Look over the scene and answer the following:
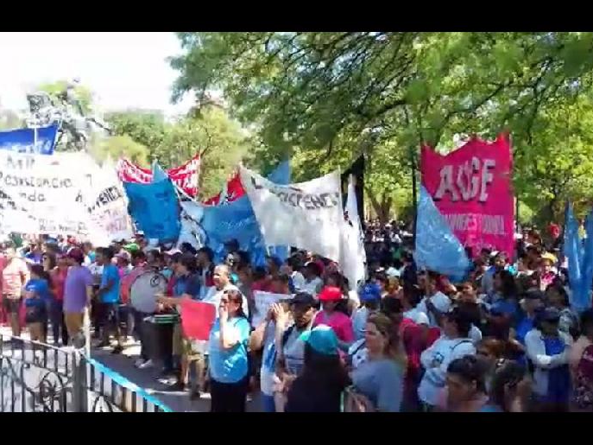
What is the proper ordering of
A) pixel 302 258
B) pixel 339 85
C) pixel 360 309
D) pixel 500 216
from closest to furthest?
pixel 360 309 < pixel 500 216 < pixel 302 258 < pixel 339 85

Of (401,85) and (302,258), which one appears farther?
(401,85)

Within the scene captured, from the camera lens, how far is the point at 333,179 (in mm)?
7922

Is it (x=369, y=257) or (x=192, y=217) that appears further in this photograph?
(x=369, y=257)

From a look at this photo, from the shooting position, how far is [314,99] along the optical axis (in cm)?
1338

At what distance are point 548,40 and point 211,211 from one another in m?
5.11

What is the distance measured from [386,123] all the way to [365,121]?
2.91 m

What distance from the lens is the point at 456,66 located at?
9.97 meters

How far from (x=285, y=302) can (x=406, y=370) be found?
1076 millimetres

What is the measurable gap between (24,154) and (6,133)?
97 centimetres

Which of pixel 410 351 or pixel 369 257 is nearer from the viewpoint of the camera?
pixel 410 351

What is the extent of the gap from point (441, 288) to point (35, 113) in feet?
132

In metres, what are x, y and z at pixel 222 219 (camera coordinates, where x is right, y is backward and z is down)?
(-1.01, -11.30, -0.04)

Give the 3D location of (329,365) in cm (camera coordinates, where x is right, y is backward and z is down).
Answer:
(21, -525, 90)

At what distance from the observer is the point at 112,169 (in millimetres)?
7960

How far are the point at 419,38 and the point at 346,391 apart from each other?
4168 millimetres

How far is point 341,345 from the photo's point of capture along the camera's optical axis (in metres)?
6.18

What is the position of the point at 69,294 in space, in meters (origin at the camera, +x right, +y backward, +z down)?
(-2.73, -9.93, 0.86)

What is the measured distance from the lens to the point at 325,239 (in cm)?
776

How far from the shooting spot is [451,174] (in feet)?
30.5

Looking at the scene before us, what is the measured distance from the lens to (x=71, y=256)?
34.4ft

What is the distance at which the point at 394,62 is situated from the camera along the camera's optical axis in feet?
43.0

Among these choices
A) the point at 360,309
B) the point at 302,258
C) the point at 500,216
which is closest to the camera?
the point at 360,309
